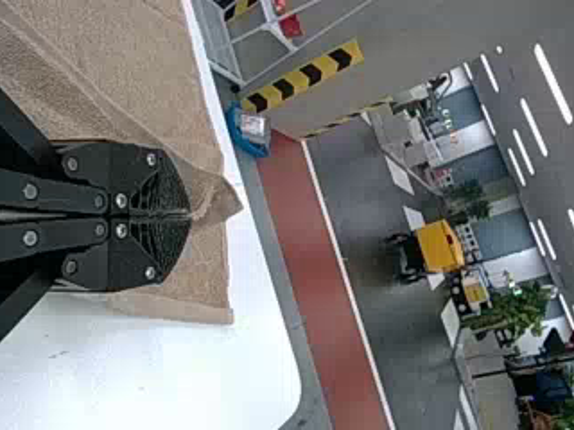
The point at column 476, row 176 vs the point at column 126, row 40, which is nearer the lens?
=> point at column 126, row 40
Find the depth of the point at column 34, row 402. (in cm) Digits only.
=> 23.5
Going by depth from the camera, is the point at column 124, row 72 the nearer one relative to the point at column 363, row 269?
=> Yes.
